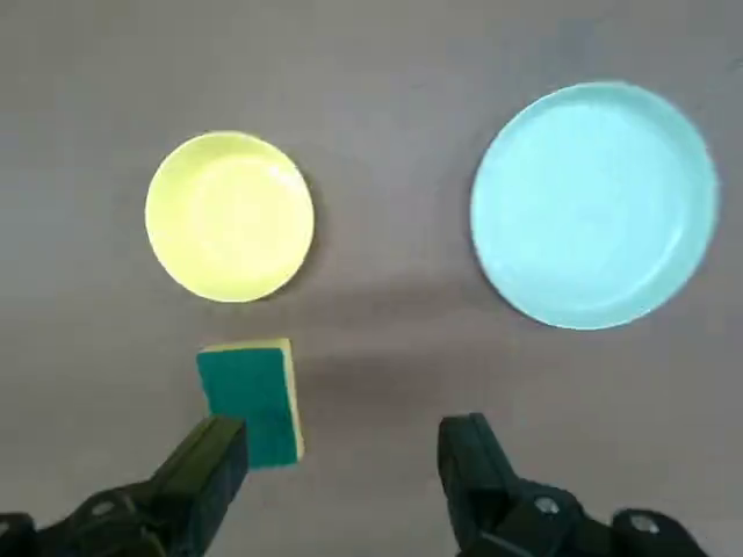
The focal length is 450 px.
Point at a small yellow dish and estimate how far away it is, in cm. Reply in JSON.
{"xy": [228, 208], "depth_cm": 35.4}
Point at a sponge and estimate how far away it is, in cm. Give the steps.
Pixel: (246, 376)
Edges: (242, 343), (259, 468)
Span in pixels = sqrt((259 - 242)^2 + (468 - 343)^2) = 126 px
Real span: about 10.5 cm
Depth = focal length * real span / span in pixels = 450 * 10.5 / 126 = 37.5 cm
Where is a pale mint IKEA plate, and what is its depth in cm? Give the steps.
Pixel: (594, 208)
Edges: (504, 296), (683, 116)
Span in pixels = sqrt((683 - 504)^2 + (296 - 116)^2) = 254 px
Real span: about 18.4 cm
Depth = focal length * real span / span in pixels = 450 * 18.4 / 254 = 32.6 cm
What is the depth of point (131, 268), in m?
0.367
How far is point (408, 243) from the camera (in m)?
0.361
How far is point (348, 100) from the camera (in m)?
0.346
